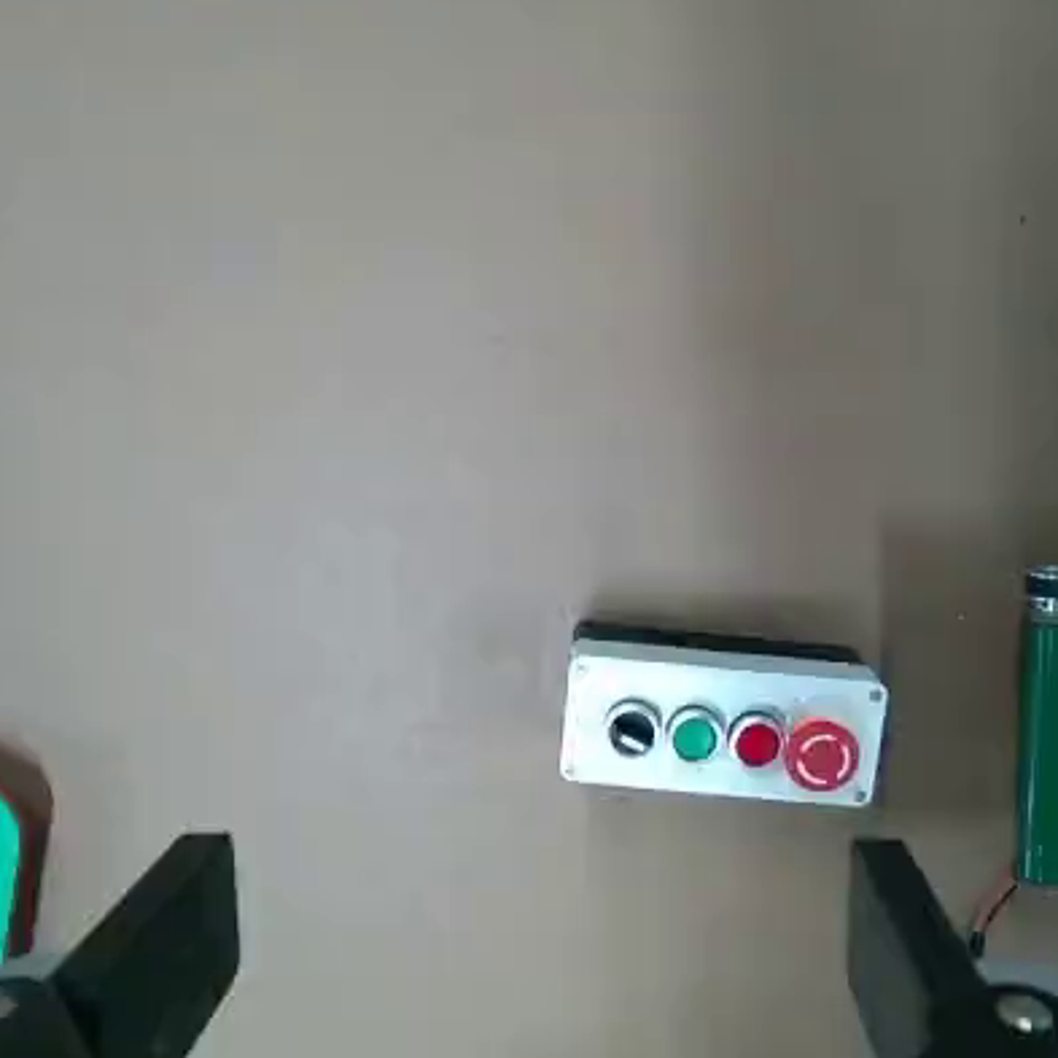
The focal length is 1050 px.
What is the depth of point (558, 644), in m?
0.618
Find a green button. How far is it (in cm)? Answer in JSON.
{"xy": [693, 730], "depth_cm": 54.8}
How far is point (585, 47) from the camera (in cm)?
56.3
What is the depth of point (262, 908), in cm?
64.3
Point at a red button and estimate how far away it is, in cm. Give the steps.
Pixel: (825, 749)
Opposite edges: (787, 755), (857, 755)
Size in the image = 857 − 787 = 70 px
Actual size ≈ 3.6 cm
Distance = focal length × actual size / size in the image = 1050 × 3.6 / 70 = 54.0 cm
